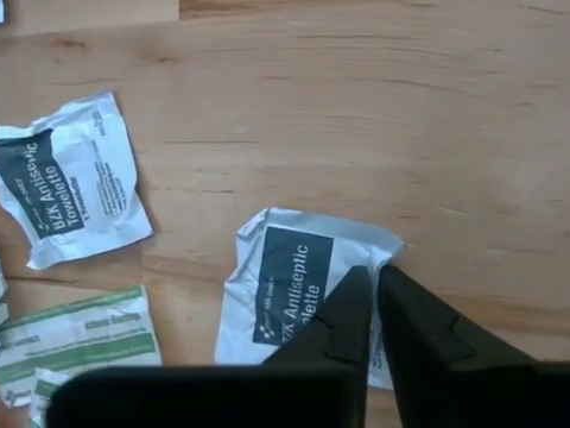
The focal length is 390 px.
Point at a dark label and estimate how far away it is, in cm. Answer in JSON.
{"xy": [27, 167], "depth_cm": 12.6}
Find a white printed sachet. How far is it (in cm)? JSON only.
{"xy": [64, 170], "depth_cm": 12.4}
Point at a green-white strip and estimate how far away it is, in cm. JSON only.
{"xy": [114, 297], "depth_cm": 12.9}
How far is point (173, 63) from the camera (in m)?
0.12
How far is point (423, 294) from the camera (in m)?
0.09
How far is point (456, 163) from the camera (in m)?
0.10
